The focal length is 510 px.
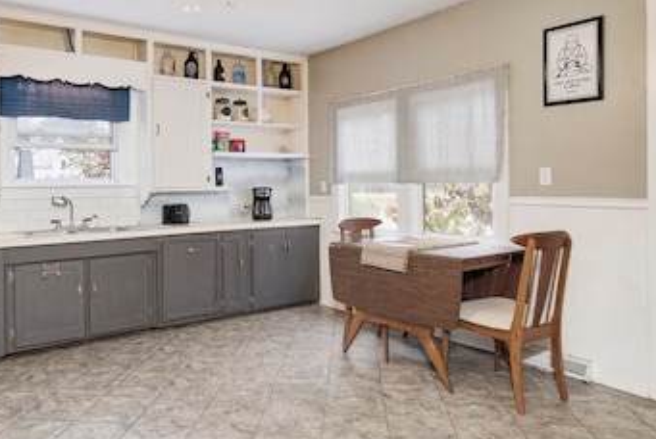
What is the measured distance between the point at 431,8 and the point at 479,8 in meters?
0.34

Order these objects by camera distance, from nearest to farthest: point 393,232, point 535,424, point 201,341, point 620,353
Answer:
point 535,424
point 620,353
point 201,341
point 393,232

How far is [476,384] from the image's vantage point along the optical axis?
9.92ft

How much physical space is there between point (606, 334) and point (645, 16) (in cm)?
168

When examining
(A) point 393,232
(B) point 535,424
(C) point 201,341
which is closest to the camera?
(B) point 535,424

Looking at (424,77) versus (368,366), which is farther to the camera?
(424,77)

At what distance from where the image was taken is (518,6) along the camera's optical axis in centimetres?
327

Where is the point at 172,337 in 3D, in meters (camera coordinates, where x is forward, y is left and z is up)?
(3.67, 1.16, -0.86)

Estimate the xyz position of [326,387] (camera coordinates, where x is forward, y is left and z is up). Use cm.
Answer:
(289, 3, -92)

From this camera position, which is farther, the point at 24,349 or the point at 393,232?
the point at 393,232

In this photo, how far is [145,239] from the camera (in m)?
3.68

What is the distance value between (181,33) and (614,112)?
121 inches

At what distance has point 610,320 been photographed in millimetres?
3036

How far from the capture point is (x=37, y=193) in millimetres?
3594

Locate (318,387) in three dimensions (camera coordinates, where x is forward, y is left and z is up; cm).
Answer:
(288, 8, -92)

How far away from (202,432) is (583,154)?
8.24ft

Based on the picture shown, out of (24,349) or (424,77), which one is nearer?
(24,349)

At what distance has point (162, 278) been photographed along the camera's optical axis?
3.79 meters

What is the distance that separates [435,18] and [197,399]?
2.99 m

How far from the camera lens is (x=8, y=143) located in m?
3.45

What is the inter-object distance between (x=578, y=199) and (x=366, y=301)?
4.37ft

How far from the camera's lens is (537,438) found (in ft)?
7.95

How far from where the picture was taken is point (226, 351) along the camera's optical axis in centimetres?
342
